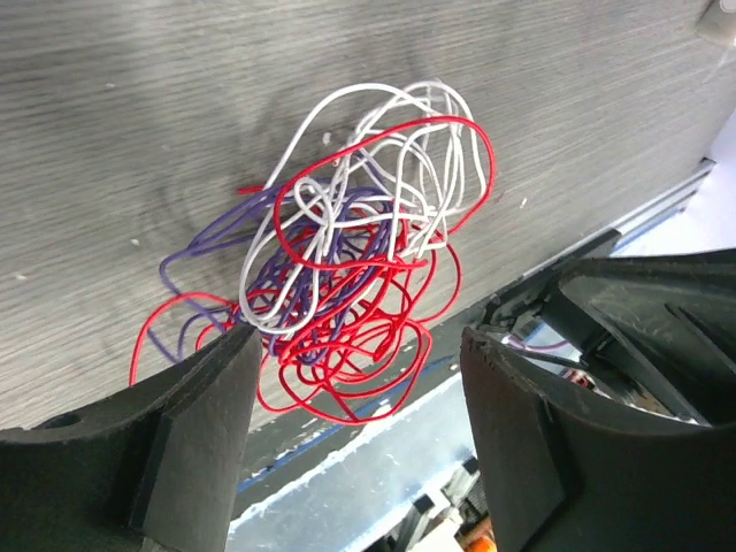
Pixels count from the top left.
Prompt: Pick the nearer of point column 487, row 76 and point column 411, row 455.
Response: point column 487, row 76

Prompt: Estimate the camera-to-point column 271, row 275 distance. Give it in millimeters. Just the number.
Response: 186

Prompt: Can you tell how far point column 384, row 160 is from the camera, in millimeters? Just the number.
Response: 205

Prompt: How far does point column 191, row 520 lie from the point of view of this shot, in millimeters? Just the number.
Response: 91

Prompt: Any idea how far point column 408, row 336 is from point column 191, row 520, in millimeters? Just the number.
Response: 259

